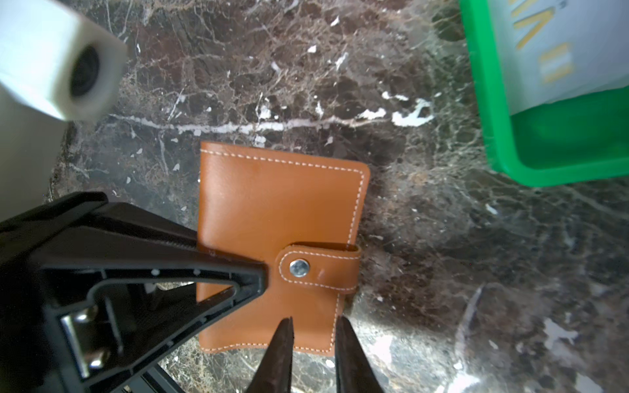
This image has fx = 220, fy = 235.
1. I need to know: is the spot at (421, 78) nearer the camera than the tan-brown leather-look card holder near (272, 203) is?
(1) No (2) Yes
(1)
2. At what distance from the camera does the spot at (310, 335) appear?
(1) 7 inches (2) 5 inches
(2)
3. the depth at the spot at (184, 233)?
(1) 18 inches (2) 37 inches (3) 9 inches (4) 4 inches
(4)
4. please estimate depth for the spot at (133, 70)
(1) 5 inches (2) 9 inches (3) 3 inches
(2)
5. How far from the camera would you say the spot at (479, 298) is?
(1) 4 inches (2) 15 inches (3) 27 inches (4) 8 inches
(1)
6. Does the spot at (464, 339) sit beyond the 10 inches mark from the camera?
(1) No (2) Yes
(1)
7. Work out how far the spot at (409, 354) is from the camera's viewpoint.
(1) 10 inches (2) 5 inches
(2)
